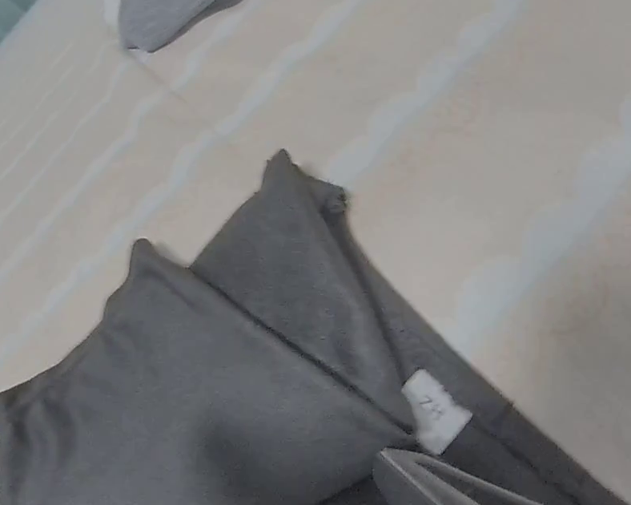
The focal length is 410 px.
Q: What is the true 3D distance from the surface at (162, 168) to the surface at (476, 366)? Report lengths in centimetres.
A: 18.6
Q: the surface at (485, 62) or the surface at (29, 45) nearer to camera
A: surface at (485, 62)
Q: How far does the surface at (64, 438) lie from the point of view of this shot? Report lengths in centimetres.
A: 16.0
